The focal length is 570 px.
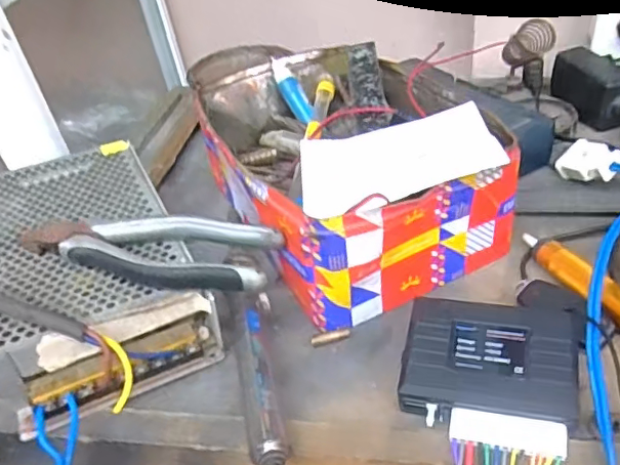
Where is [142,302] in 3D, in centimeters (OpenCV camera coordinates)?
(-8.9, 3.8, 31.2)

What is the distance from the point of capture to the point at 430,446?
27.2cm

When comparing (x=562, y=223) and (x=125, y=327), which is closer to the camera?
(x=125, y=327)

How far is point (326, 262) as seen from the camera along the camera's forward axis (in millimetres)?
314

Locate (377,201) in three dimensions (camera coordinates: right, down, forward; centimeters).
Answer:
(3.6, -1.7, 30.2)

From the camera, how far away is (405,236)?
322mm

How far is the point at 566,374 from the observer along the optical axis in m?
0.27

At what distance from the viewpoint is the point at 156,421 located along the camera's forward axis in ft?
1.01

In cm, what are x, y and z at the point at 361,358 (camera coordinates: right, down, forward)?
(3.0, 7.4, 33.1)

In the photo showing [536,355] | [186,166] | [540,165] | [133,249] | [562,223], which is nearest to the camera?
[536,355]

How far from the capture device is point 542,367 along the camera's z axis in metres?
0.27

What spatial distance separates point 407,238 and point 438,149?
6.1 centimetres

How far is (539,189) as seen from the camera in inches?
17.15

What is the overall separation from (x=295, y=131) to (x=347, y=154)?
104 millimetres

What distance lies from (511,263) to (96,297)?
257 mm

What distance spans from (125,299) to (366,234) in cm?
13.3

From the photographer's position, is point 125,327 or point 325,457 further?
point 125,327

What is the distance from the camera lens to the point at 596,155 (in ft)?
1.36

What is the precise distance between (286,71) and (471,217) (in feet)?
0.74

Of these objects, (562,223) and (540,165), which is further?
(540,165)

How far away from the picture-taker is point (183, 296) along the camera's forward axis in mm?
315

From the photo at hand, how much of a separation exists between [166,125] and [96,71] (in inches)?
10.22

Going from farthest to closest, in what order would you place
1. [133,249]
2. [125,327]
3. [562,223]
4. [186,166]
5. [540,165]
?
[186,166]
[540,165]
[562,223]
[133,249]
[125,327]
